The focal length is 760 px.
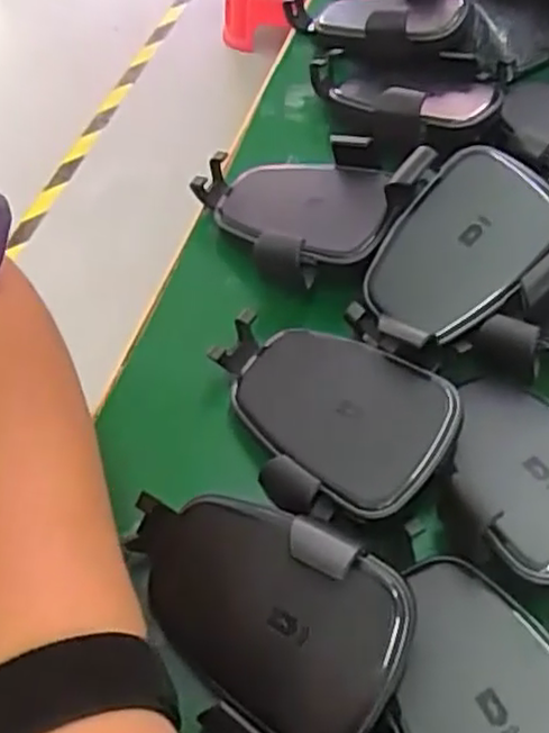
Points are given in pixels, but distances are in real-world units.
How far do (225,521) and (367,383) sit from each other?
3.38 inches

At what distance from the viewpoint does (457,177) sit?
1.201 feet

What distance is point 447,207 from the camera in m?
0.372

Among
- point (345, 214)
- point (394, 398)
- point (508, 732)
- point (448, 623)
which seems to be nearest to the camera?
point (508, 732)

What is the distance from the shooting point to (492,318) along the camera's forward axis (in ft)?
1.137

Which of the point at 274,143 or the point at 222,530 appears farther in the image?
the point at 274,143

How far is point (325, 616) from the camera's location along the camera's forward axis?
0.931 feet

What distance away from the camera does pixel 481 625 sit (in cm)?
29.6

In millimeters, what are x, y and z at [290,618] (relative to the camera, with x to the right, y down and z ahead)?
(6, 91, 286)

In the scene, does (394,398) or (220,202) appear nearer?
(394,398)

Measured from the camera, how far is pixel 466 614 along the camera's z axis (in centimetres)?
30.1

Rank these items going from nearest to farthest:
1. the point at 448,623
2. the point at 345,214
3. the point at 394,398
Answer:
1. the point at 448,623
2. the point at 394,398
3. the point at 345,214

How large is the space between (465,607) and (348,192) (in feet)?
0.712

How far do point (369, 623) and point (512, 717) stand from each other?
0.185ft

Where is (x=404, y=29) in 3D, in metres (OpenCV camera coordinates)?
(0.084, -0.216, 0.463)

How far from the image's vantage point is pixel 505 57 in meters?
0.480

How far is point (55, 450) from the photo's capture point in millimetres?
281

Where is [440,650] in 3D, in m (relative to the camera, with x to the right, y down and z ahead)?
(0.062, 0.105, 0.292)

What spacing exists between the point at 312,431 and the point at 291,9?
32.4cm

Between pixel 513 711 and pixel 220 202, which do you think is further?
pixel 220 202

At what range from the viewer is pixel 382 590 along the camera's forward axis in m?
0.281

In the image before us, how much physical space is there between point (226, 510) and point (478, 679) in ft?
0.363

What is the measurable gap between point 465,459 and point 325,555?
0.107 metres
